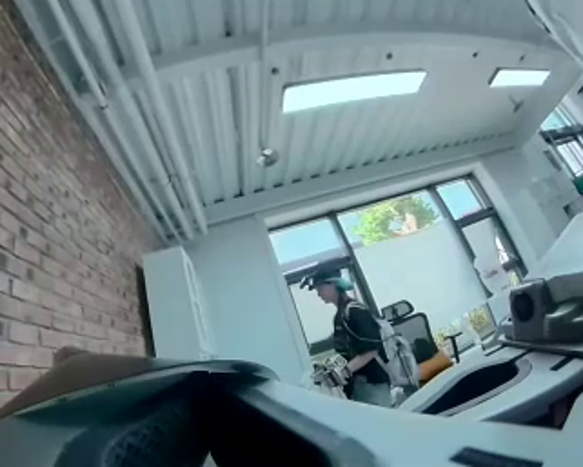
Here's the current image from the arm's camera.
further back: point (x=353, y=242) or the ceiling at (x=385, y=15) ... point (x=353, y=242)
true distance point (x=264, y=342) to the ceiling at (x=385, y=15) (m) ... 3.10
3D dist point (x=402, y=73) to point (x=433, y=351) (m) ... 2.41
